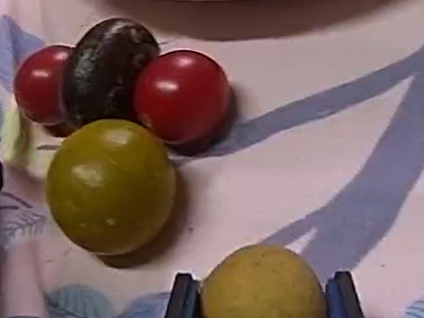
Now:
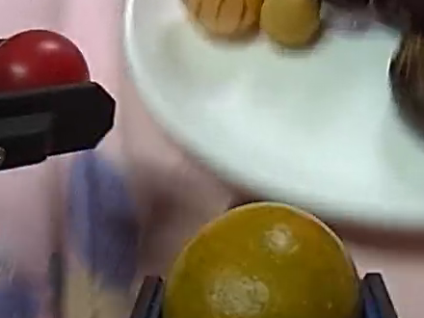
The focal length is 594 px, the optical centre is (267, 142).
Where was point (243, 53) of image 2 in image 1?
out of view
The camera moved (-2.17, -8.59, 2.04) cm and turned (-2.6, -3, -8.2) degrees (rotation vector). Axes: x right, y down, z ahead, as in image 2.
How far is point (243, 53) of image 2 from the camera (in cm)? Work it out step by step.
Same point in image 1: out of view, so can't triangulate
Depth ≈ 25.6 cm
